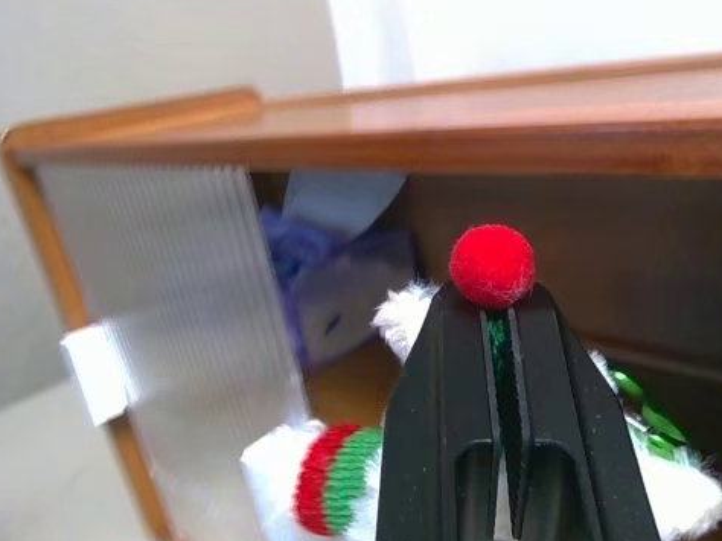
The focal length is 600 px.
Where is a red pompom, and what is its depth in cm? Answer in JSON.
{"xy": [494, 265], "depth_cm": 8.9}
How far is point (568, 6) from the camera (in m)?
0.661
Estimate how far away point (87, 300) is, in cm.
35.7
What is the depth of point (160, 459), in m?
0.386
